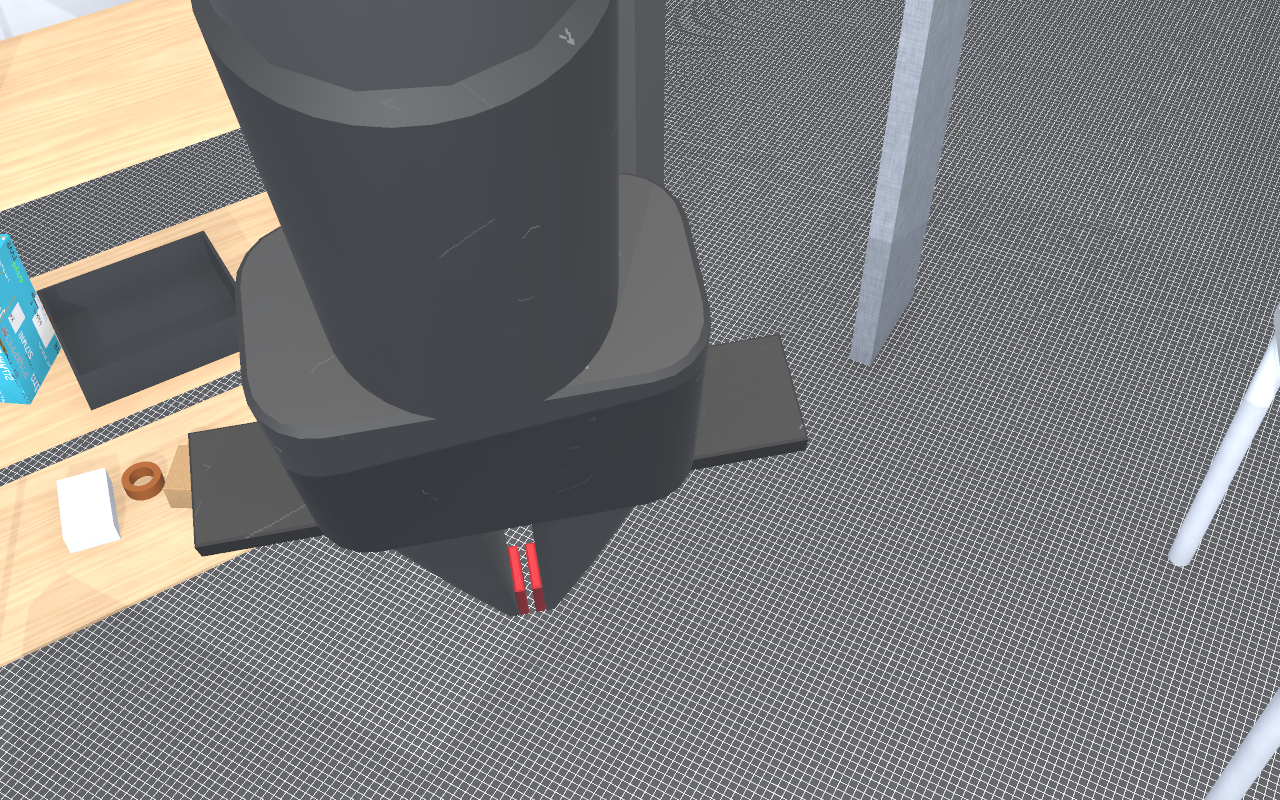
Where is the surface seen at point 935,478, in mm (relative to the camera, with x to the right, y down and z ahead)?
(396, 105, 1805)

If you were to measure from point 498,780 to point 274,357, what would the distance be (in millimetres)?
1387

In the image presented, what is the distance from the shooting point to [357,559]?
67.78 inches

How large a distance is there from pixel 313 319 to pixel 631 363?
0.049m

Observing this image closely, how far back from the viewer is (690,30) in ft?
8.311

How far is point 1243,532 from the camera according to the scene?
1.742 metres

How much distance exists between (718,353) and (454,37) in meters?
0.143

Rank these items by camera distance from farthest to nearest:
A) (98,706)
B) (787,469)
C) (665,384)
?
(787,469), (98,706), (665,384)

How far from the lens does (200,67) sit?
4.560ft

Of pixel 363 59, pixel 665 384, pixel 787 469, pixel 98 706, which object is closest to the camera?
pixel 363 59

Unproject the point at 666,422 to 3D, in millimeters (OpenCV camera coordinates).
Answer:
(4, 4, 219)

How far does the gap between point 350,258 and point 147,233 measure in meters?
2.144

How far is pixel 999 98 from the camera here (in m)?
2.382

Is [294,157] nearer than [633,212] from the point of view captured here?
Yes

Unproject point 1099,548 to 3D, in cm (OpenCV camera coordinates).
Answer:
(58.9, 19.0, 172.6)

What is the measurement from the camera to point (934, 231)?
214.3cm

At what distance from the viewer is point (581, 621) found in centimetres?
165.7

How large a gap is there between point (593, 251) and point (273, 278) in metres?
0.061

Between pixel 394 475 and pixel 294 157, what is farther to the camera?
pixel 394 475

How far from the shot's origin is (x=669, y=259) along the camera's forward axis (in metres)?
0.212

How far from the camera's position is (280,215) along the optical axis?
0.165 m

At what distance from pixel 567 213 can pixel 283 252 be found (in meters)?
0.069

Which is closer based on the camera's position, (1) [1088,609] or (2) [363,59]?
(2) [363,59]
